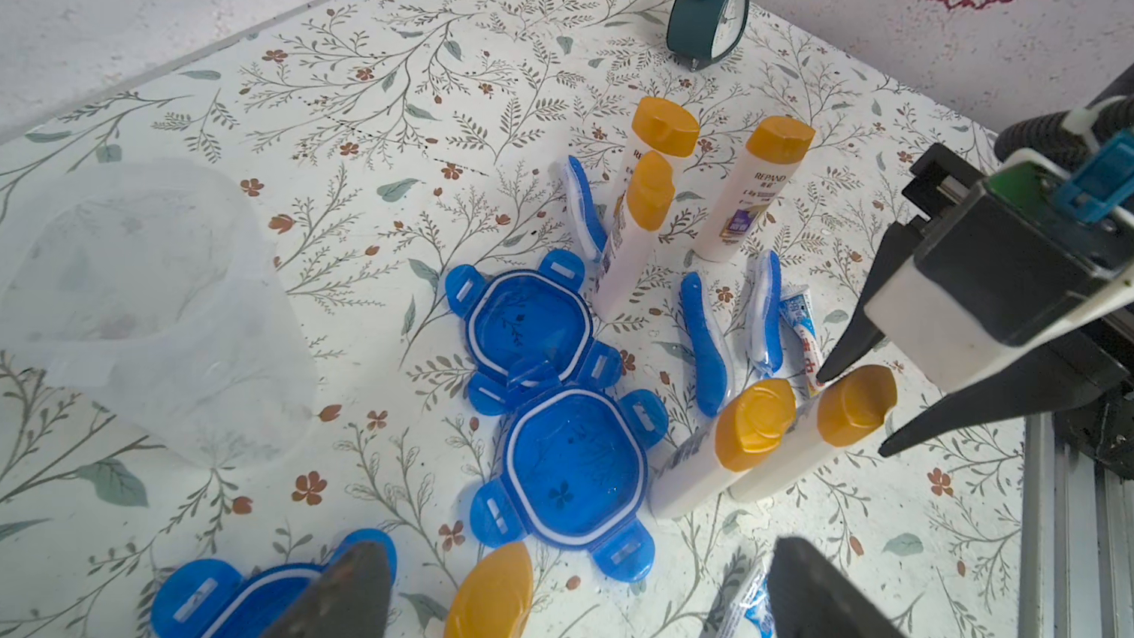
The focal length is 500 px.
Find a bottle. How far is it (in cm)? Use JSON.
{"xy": [776, 147], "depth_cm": 32.5}
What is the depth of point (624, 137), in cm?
46.3
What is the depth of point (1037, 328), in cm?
11.7
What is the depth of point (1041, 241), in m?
0.113
